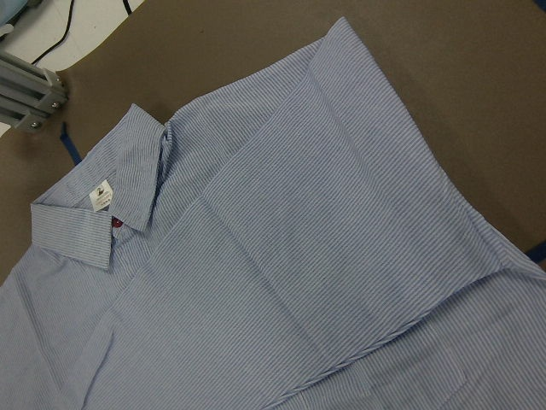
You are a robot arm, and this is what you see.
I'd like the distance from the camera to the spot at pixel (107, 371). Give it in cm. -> 36.6
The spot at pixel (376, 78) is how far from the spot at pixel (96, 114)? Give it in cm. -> 28.8
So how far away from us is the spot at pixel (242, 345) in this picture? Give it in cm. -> 32.2
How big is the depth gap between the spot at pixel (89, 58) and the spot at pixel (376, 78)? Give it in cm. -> 12.6
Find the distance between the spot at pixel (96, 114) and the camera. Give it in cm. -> 41.4
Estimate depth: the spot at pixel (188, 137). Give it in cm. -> 36.9
